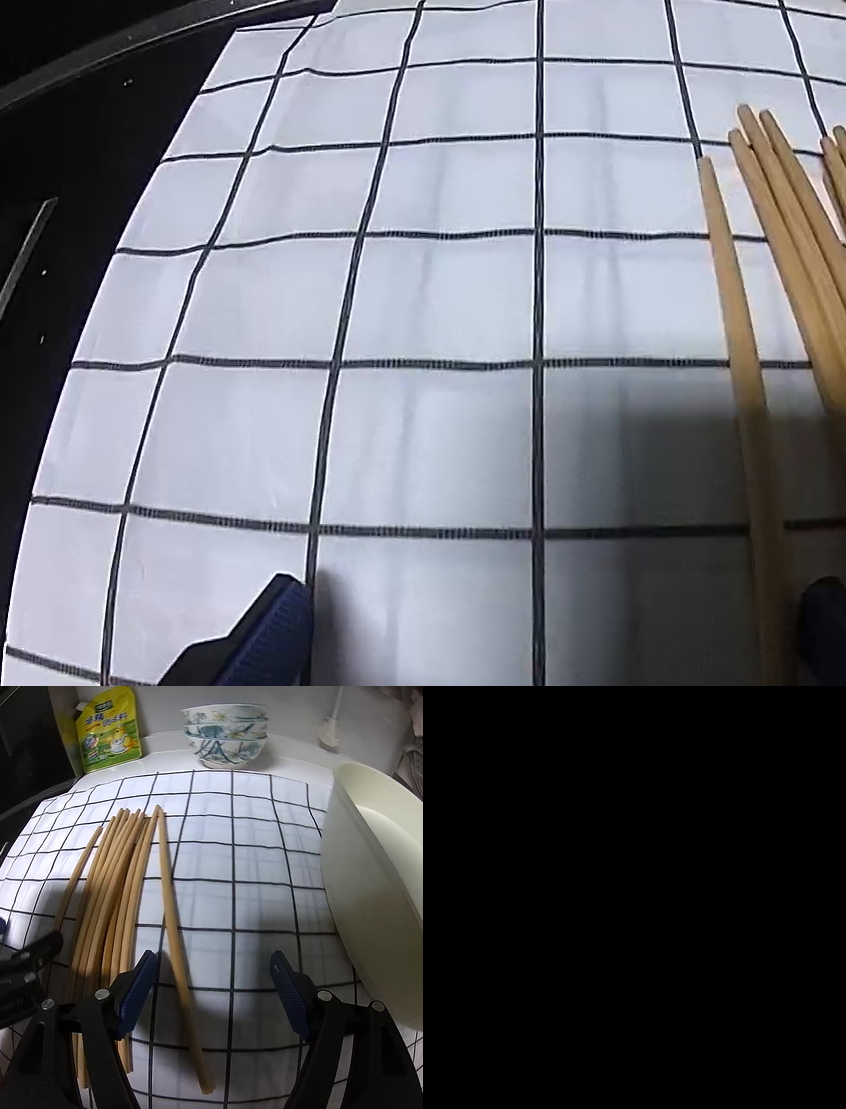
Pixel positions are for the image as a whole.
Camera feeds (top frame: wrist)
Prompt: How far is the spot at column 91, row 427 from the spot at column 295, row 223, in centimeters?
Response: 7.8 centimeters

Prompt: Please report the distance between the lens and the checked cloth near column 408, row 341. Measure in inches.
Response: 5.6 inches

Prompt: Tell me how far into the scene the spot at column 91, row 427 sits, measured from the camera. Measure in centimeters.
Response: 14.3 centimeters

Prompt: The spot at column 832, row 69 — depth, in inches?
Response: 6.7 inches

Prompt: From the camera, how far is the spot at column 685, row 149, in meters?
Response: 0.162 meters

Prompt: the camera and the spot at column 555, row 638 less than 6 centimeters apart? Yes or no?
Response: No

